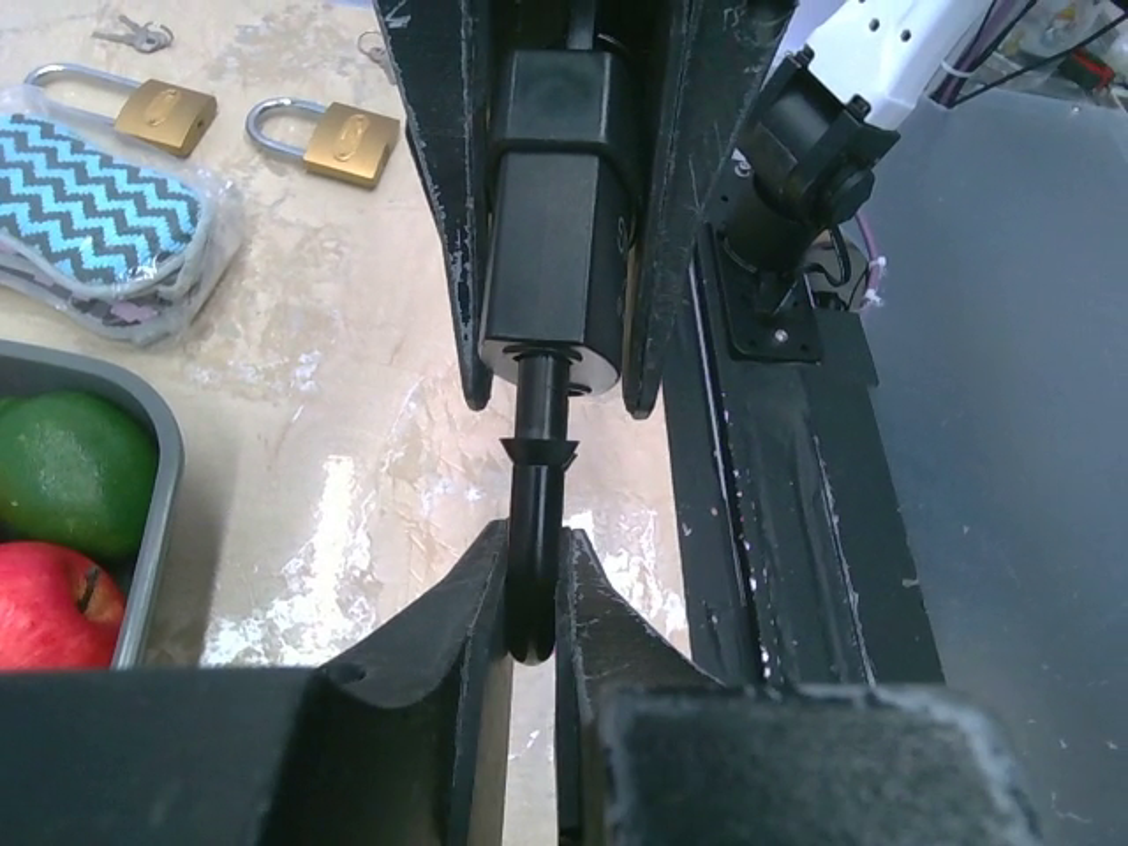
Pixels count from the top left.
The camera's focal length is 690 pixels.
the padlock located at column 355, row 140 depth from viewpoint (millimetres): 488
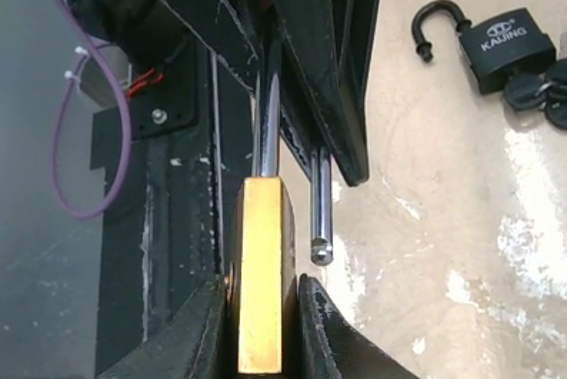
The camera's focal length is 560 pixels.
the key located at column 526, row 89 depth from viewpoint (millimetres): 397
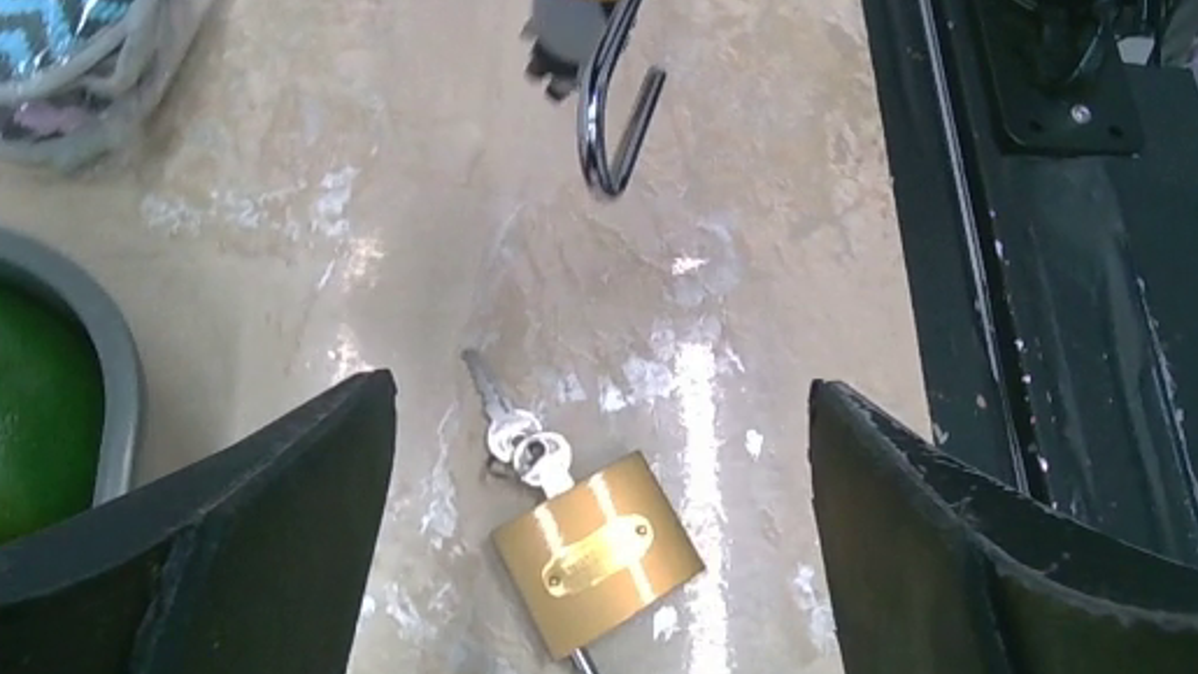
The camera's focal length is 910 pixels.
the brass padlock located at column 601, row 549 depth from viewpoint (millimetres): 289
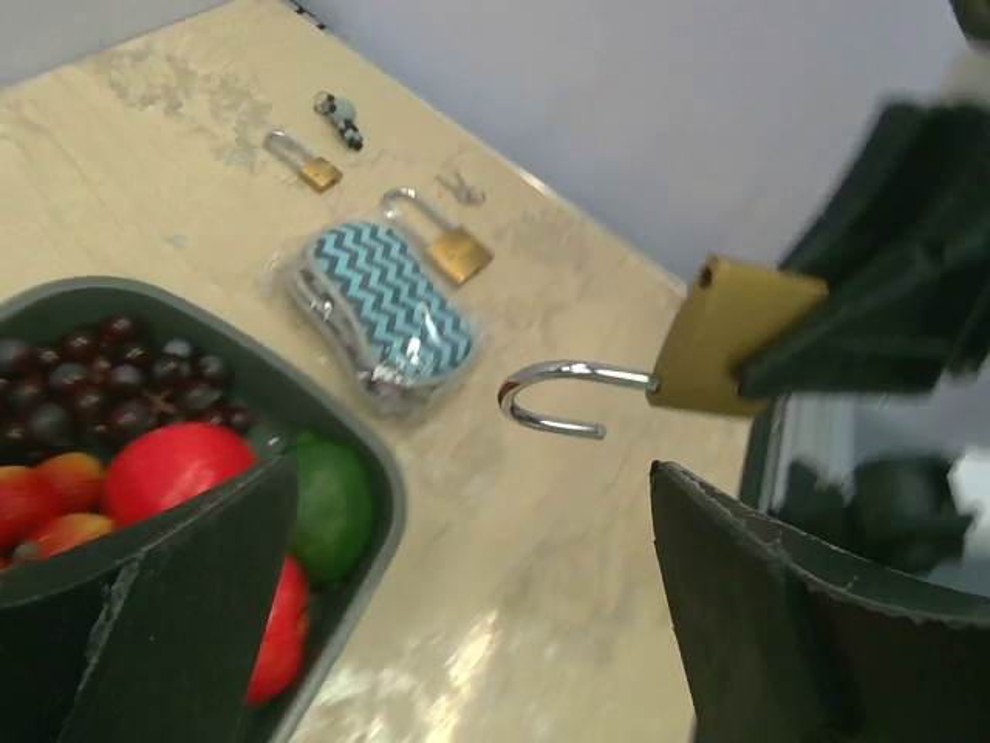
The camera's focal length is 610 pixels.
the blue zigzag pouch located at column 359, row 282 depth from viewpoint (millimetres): 437
